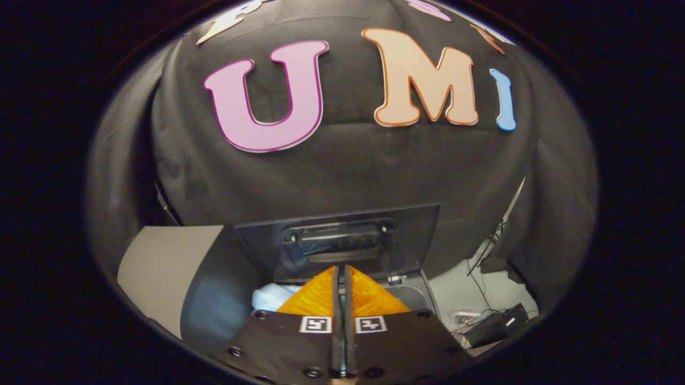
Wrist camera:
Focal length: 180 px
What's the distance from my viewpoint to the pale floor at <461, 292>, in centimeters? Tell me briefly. The camera sees the pale floor at <461, 292> at a depth of 94.2 cm.
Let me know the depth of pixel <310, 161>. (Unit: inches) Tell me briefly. From where the picture was taken, pixel <310, 161> is about 15.3 in away.
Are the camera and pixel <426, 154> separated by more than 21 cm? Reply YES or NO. YES
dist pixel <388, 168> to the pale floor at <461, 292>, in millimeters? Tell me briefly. Pixel <388, 168> and the pale floor at <461, 292> sit about 1293 mm from each other.
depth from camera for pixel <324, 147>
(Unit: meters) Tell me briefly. The depth of pixel <324, 147> is 0.369 m.
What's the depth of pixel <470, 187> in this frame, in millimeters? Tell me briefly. Along the camera's viewing axis, pixel <470, 187> is 482 mm out.
